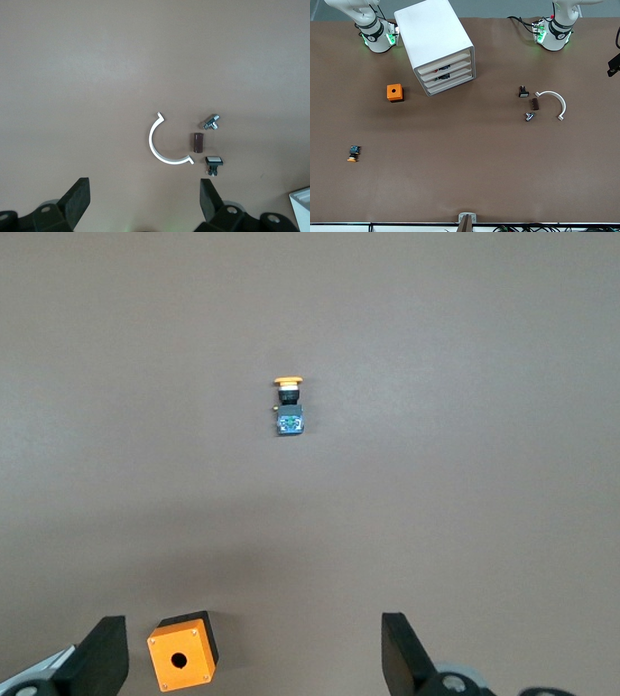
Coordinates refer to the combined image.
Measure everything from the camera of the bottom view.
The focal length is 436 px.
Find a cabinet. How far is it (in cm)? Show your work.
Pixel: (181, 649)
Edges: (151, 659), (214, 645)
Span in pixels = sqrt((214 - 151)^2 + (659 - 645)^2) = 65 px
Physical span ≈ 8.5 cm
Distance from the camera = focal length * physical span / span in pixels = 436 * 8.5 / 65 = 57.0 cm
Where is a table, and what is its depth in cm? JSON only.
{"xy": [253, 632], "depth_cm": 63.9}
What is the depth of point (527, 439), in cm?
60.7
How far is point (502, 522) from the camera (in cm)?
61.6
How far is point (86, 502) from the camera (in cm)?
63.7
